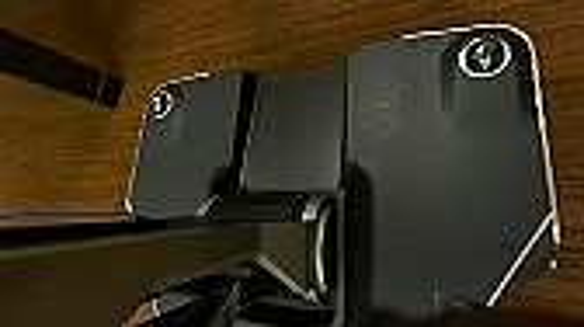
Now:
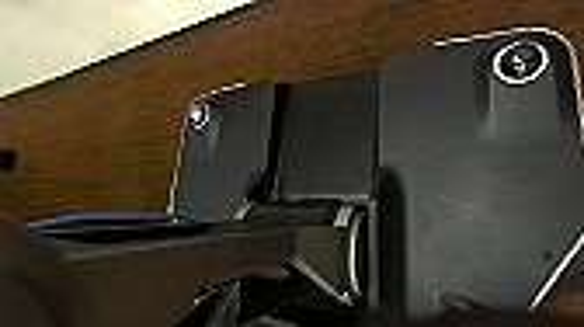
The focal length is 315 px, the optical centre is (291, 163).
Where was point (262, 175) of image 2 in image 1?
[227, 168]
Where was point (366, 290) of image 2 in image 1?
[333, 285]
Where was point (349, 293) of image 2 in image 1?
[315, 289]
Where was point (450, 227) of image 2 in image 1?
[415, 221]
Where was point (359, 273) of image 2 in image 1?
[327, 267]
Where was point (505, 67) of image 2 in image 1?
[470, 61]
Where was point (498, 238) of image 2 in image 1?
[461, 230]
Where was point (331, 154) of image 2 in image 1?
[299, 147]
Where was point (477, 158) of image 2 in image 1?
[443, 151]
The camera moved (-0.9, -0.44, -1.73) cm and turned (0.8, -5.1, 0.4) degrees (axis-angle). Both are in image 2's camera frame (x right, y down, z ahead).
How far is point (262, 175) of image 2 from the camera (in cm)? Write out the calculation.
In image 1: (227, 168)
Lens distortion: small
Corrected for the turn = (227, 168) rotated by (-0.8, 5.1, -0.4) degrees = (256, 173)
Shift in x = 256 - 262 = -6 px, too small to triangulate
Depth by eye ≈ 53.8 cm
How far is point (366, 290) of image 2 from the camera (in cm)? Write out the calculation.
In image 1: (333, 285)
Lens distortion: small
Corrected for the turn = (333, 285) rotated by (-0.8, 5.1, -0.4) degrees = (363, 292)
Shift in x = 363 - 366 = -3 px, too small to triangulate
Depth by eye ≈ 37.3 cm
